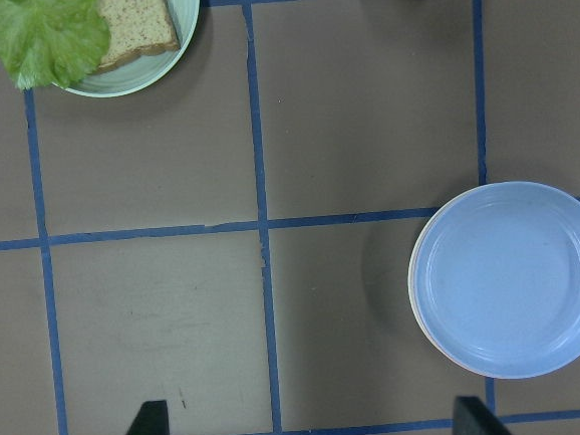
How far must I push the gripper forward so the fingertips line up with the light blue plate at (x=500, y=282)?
I'd say 13.6 inches.
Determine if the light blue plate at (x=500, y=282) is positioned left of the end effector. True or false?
False.
